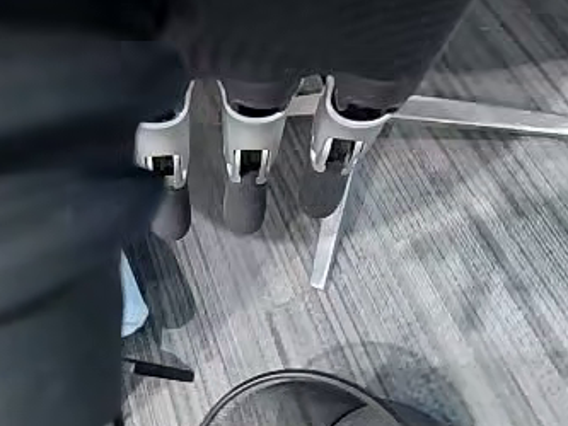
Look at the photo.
Work out how far pixel (469, 201) is from the camera's viewpoint. Measure in mm. No need to be exact. 617 mm or so.
How far is pixel (248, 217) to pixel (314, 282) (mm)? No need to be exact. Looks like 504 mm.
How far into the scene is pixel (314, 282), counting from the camera (mm)? No need to be exact. About 675 mm.
Depth to pixel (248, 217), please. Measure in mm. No need to be exact. 182 mm or so.
Tell me how far into the scene pixel (79, 341) sits, measured from the camera. Measure in mm. No need to be exact. Its depth is about 57 mm.
Which is closer: pixel (531, 176), pixel (405, 96)? The closer one is pixel (405, 96).
